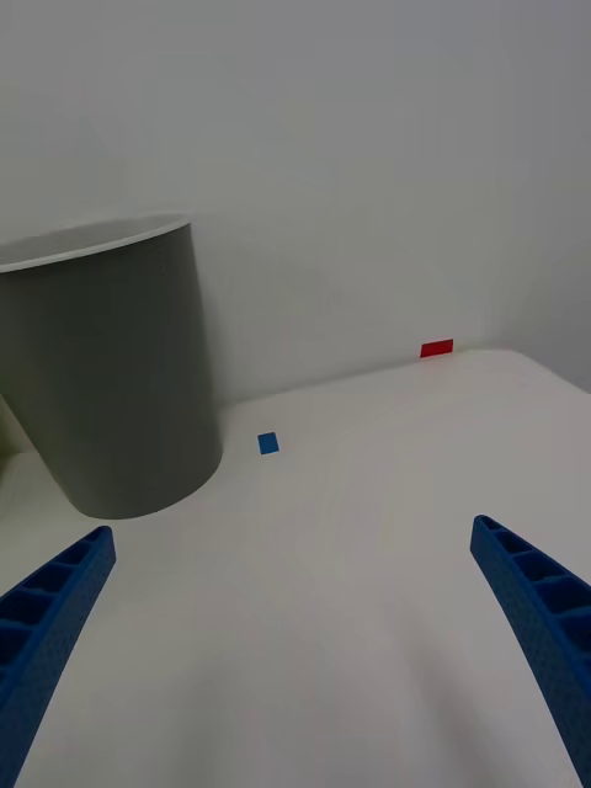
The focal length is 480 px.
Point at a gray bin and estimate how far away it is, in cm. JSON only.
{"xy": [117, 369], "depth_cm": 35.6}
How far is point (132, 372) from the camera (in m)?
0.363
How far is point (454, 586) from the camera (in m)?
0.317
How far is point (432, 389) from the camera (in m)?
0.553
